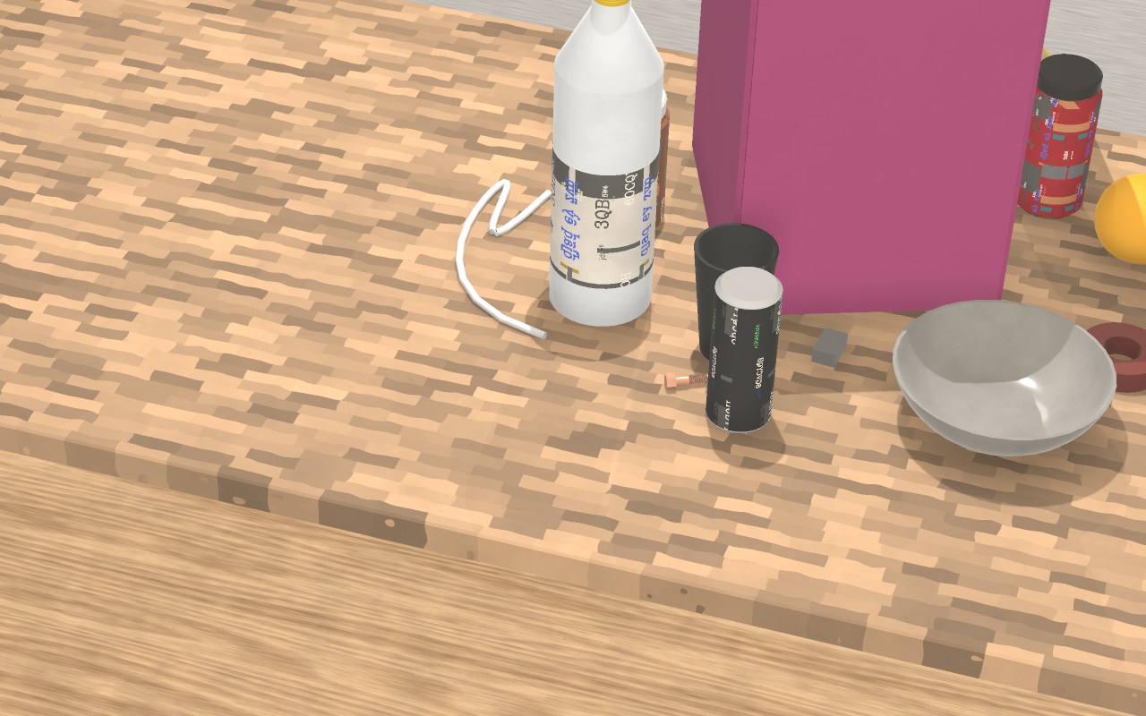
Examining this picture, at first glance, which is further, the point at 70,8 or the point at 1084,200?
the point at 70,8

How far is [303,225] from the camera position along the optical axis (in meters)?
2.219

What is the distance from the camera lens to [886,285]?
212.3cm

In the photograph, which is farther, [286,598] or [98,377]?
[286,598]

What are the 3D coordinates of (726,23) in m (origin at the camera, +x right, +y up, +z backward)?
(0.128, 0.278, -2.080)

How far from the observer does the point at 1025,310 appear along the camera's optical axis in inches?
81.30

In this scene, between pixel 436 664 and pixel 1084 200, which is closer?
pixel 1084 200

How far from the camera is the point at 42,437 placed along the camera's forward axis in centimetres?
199.3

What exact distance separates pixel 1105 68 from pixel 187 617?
51.39 inches

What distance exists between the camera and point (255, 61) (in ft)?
7.963

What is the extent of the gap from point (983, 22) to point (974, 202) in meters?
0.174

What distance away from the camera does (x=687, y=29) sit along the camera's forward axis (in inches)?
109.23

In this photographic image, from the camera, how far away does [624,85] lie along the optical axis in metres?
1.970

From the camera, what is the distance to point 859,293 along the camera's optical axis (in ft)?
6.976

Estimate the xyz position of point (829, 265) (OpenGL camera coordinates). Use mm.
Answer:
(216, 78, -2105)

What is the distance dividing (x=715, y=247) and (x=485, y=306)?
207 millimetres

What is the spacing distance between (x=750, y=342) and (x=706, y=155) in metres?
0.329

